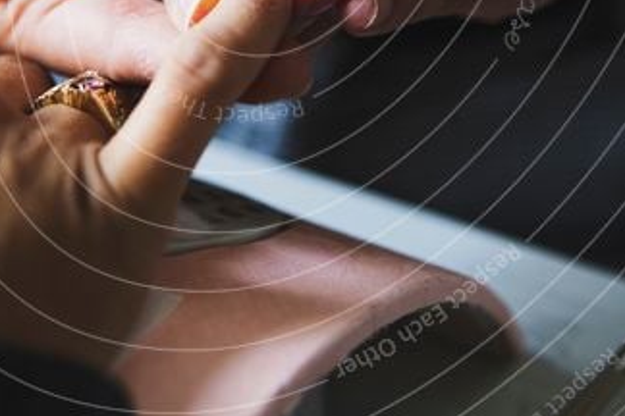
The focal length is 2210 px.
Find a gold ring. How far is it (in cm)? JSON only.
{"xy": [91, 99], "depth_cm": 45.3}
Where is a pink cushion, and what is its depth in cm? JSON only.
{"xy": [263, 347], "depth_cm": 44.5}
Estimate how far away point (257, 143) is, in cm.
50.7
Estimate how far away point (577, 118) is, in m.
0.533
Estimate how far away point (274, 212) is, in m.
0.482
